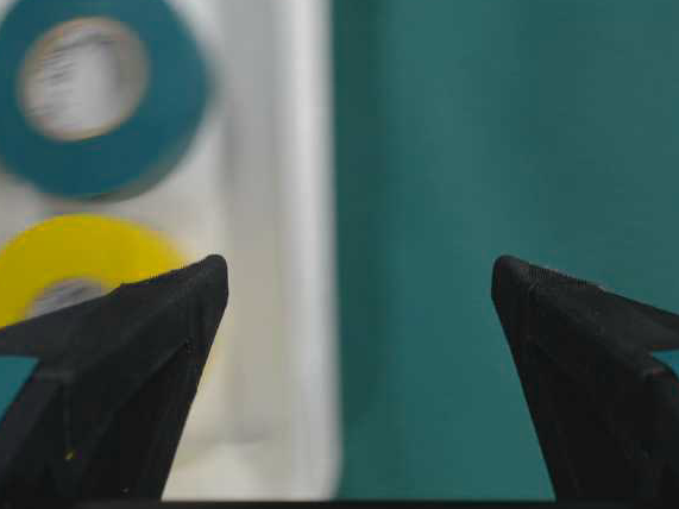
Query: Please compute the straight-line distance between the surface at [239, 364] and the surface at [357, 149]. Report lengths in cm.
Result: 7.7 cm
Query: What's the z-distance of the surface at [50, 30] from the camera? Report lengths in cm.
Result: 23.2 cm
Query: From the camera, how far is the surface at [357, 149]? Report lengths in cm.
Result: 23.7 cm
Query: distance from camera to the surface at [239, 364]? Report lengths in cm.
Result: 24.0 cm
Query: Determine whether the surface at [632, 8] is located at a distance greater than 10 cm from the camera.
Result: yes
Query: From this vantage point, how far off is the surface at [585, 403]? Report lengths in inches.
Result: 5.1 in
